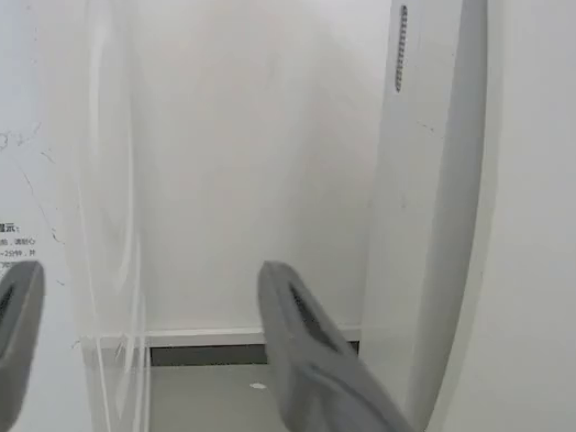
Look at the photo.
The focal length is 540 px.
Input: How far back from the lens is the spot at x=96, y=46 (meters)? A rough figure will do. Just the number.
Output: 0.42
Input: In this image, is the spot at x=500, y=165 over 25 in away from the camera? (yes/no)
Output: no
